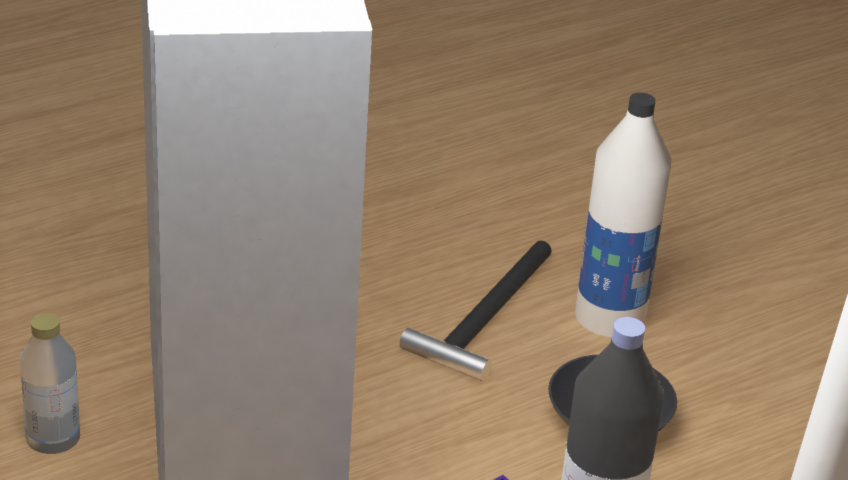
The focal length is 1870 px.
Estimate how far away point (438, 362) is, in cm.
220.9
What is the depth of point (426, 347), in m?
2.21
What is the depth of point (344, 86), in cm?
160.8
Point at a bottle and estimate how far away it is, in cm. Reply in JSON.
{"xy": [615, 411], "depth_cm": 179.5}
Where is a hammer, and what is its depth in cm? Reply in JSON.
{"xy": [476, 320], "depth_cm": 225.3}
